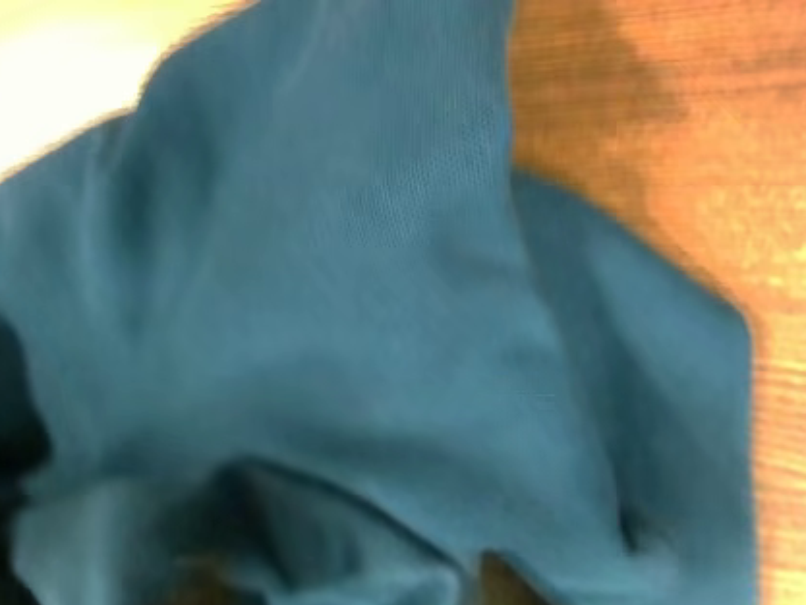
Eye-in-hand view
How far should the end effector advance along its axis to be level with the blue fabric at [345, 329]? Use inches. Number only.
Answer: 4.1
